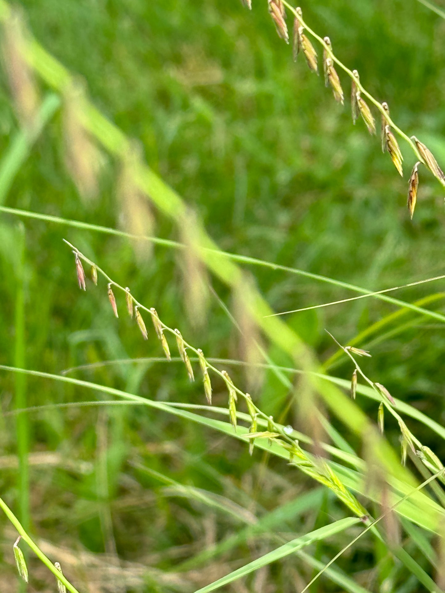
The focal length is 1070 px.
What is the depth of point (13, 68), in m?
0.136
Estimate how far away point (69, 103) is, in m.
0.135
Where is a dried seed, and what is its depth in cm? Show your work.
Pixel: (413, 189)
Edges: (411, 219), (418, 161)
Size in the image = sqrt((418 - 411)^2 + (219 - 161)^2) = 58 px
True size ≈ 1.0 cm
Distance = focal length * true size / size in the image = 1070 * 1.0 / 58 = 18.4 cm
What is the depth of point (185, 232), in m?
0.141
